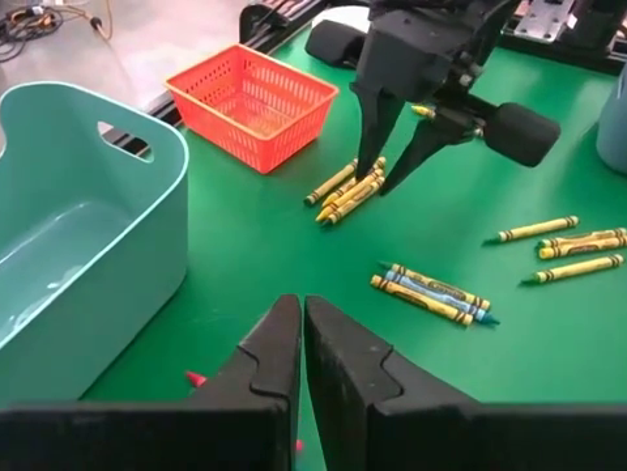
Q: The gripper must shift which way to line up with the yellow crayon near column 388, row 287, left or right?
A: Right
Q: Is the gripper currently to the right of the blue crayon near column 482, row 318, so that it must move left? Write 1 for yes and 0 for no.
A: 0
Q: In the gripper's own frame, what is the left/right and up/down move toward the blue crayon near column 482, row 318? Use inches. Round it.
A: Right by 6 inches and down by 4 inches
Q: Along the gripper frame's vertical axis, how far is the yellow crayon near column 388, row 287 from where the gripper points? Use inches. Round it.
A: Down by 4 inches
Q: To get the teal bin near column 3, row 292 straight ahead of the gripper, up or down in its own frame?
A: Down
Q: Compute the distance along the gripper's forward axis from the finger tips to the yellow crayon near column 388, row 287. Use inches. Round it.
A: 8 inches
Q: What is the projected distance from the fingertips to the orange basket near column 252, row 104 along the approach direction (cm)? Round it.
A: 43 centimeters
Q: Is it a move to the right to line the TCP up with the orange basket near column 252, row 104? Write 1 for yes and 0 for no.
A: 0
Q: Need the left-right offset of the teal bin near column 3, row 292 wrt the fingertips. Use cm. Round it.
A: Left by 22 centimeters
